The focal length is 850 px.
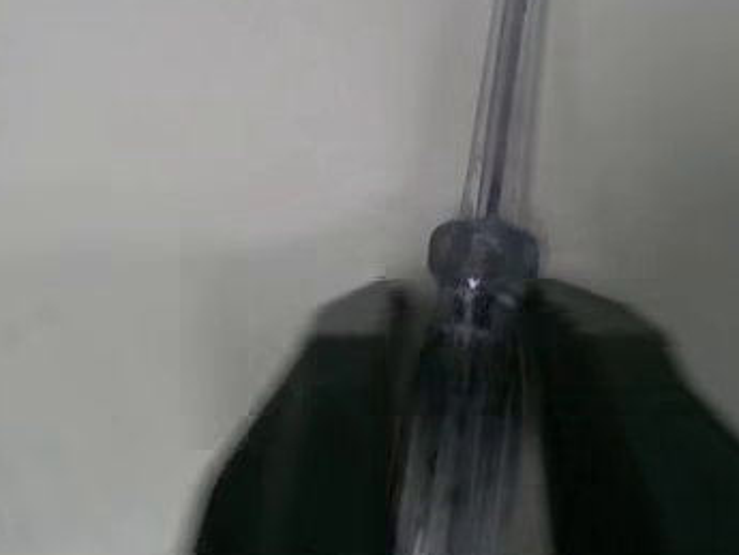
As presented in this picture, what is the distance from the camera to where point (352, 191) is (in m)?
0.096

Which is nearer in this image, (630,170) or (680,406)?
(680,406)

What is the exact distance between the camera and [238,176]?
97 millimetres

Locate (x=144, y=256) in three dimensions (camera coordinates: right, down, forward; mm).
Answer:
(-26, -3, 96)

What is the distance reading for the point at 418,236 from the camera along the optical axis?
96mm

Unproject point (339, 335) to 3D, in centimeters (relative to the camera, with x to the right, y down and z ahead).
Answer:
(-0.3, 0.6, 8.4)

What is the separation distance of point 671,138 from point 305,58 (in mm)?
44

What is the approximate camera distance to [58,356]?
9.5 cm

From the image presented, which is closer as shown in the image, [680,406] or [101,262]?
[680,406]

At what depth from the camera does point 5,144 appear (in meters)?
0.099

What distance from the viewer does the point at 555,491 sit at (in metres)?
0.086

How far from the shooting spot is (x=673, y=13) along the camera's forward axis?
9.9cm

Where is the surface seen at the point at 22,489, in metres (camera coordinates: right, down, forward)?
(-0.038, 0.023, 0.093)

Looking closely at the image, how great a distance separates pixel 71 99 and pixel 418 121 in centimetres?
4.1

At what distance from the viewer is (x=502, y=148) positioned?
0.319ft

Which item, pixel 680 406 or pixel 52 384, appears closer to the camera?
pixel 680 406

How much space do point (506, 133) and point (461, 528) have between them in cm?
4.5

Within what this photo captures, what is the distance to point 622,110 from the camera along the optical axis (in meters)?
0.097

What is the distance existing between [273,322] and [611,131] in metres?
0.044
